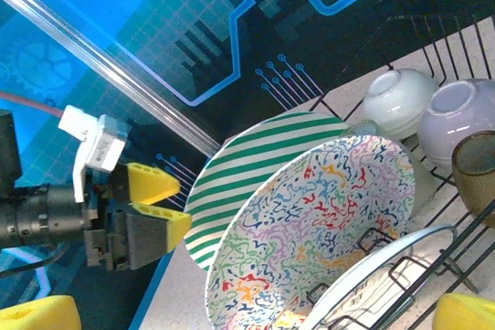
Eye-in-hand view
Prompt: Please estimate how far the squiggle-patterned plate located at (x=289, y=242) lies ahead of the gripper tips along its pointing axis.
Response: Depth-wise, along the approach, the squiggle-patterned plate located at (x=289, y=242) lies in front of the fingers by 198 mm.

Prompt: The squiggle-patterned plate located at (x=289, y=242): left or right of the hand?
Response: For alignment with the squiggle-patterned plate located at (x=289, y=242), the direction of travel is right.

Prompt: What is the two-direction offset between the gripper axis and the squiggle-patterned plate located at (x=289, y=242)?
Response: In gripper coordinates, pointing the fingers straight at the squiggle-patterned plate located at (x=289, y=242) calls for a shift of 34 mm to the right and 122 mm down.

